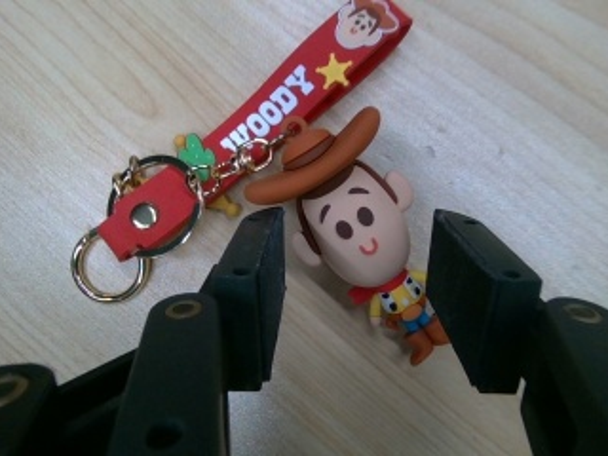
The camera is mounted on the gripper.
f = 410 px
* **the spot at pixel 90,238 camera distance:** 0.129 m
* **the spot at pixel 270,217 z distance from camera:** 0.096 m
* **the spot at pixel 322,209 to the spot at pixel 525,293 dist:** 0.052 m
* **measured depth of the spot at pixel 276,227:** 0.095 m
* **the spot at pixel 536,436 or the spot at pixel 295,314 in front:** the spot at pixel 536,436
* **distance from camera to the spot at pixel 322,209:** 0.104 m
